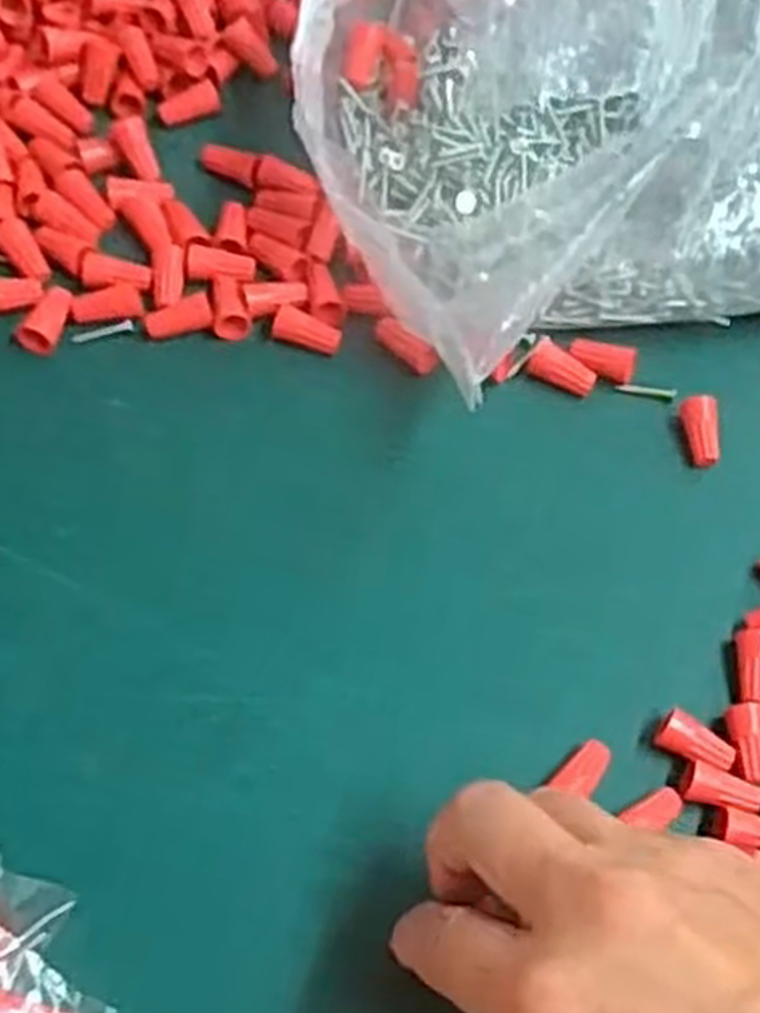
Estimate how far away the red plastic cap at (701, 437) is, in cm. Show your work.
Edge pixels: (696, 394), (701, 470)
Real size ≈ 2.5 cm
Size in pixels = √((701 − 696)² + (470 − 394)²) = 76 px
Focal length ≈ 1160 px
Depth = focal length × real size / size in pixels = 1160 × 2.5 / 76 = 38.2 cm
